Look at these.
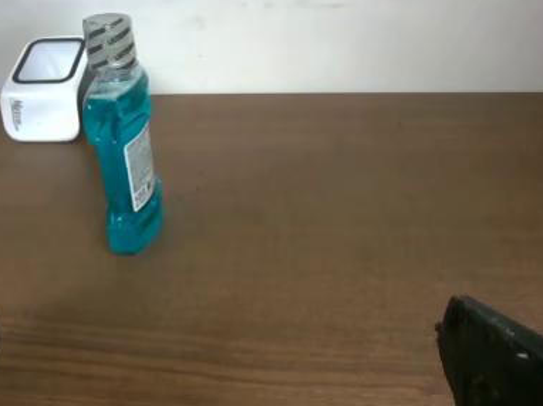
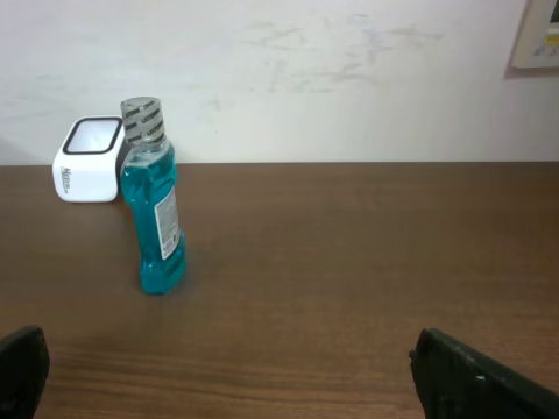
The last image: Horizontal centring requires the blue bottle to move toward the right.
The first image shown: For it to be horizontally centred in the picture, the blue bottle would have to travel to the right.
